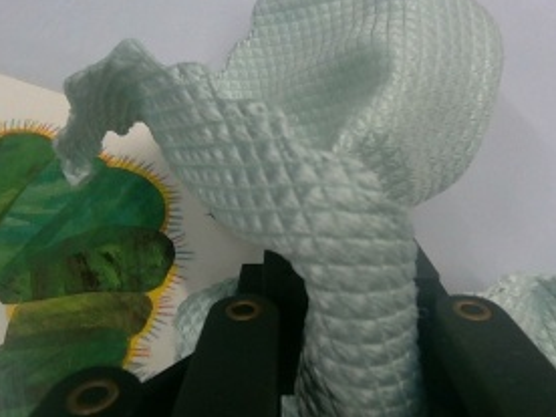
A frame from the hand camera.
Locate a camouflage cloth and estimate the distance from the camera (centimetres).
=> I can't find the camouflage cloth in this picture.
